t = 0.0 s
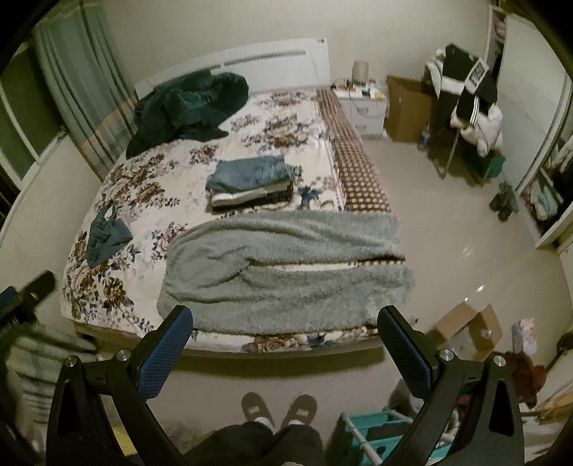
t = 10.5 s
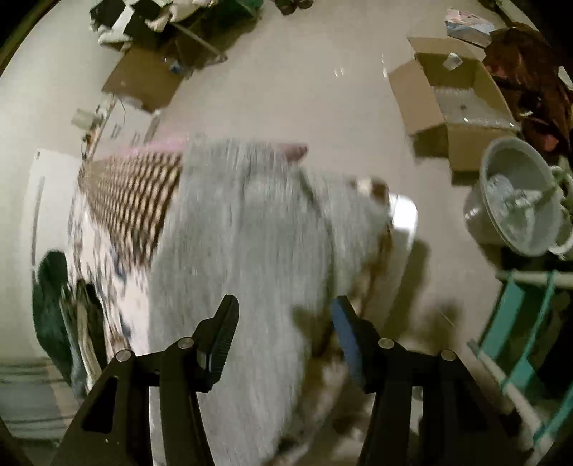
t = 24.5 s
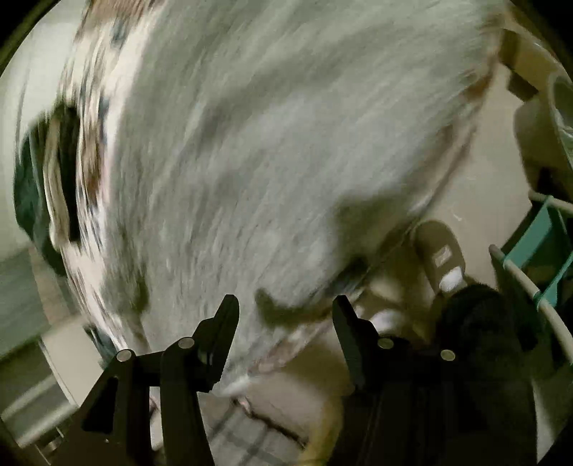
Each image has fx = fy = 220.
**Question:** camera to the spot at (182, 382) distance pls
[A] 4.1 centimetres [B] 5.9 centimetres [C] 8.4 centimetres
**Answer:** B

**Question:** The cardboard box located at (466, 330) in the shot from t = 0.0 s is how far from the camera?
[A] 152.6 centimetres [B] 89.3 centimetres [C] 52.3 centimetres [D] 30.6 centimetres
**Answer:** B

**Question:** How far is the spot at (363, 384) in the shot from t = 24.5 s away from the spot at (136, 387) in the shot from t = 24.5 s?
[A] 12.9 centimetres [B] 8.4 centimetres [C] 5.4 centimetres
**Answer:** B

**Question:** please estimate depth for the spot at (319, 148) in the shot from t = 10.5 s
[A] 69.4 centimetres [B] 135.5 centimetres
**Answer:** A

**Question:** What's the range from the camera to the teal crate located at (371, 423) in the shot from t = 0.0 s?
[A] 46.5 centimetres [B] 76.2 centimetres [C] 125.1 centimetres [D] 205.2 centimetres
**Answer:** B

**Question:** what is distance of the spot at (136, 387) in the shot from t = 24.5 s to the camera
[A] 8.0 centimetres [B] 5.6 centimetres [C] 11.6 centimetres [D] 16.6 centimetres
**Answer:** B

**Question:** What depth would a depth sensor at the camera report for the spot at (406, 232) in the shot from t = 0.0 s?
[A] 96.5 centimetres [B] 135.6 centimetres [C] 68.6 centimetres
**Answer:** B

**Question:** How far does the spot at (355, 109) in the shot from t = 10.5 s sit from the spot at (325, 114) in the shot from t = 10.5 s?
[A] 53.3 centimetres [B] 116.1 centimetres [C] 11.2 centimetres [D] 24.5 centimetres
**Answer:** C

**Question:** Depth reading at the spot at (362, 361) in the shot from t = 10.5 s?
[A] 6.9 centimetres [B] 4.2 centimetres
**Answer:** A

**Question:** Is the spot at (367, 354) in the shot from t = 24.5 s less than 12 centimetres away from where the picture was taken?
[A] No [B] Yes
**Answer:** B

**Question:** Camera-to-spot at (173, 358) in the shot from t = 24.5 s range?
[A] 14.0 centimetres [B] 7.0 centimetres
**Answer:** B

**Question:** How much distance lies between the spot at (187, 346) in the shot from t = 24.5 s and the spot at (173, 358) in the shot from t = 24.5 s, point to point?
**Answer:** 0.9 centimetres.

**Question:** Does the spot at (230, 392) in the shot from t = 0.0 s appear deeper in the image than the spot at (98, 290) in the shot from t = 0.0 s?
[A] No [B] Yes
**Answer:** B

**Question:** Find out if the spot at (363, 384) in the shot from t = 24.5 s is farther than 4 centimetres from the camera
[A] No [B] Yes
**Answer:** B

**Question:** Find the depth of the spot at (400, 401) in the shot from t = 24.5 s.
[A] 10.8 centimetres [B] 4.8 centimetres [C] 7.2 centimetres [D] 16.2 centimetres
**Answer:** B

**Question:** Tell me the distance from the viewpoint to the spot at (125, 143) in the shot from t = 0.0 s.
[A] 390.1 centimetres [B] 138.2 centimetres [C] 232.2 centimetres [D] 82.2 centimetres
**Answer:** B

